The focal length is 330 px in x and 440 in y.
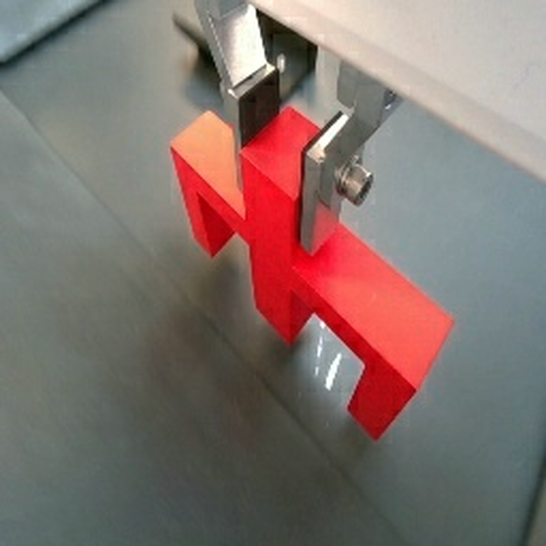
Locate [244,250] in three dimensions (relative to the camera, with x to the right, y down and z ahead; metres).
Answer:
(-0.018, -0.013, 0.265)

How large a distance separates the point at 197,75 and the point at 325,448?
1.002 ft

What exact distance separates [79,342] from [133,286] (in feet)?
0.137

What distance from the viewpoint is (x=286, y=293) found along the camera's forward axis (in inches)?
6.92

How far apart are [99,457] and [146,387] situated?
0.120ft

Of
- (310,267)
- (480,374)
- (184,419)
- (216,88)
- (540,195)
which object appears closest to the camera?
(310,267)

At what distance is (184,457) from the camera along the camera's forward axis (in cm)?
19.2

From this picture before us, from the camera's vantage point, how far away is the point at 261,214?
0.498 feet

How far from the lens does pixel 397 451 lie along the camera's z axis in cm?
20.3

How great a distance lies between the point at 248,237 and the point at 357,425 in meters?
0.115

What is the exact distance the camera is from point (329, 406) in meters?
0.215

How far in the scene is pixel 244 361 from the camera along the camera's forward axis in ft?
0.749

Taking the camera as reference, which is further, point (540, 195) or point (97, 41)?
point (97, 41)

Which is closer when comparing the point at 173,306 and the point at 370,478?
the point at 370,478

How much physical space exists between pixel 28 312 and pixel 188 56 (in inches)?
10.40

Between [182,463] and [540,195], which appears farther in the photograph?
[540,195]

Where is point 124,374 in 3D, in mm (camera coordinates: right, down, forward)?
(-87, 47, 203)

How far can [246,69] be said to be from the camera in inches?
5.10

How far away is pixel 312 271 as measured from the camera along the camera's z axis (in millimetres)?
152

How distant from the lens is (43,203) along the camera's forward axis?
253mm

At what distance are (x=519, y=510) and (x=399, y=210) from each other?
0.170m

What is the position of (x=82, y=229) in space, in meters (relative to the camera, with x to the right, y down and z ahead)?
(-0.138, -0.024, 0.247)

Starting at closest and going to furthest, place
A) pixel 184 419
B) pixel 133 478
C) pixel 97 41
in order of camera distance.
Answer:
pixel 133 478
pixel 184 419
pixel 97 41
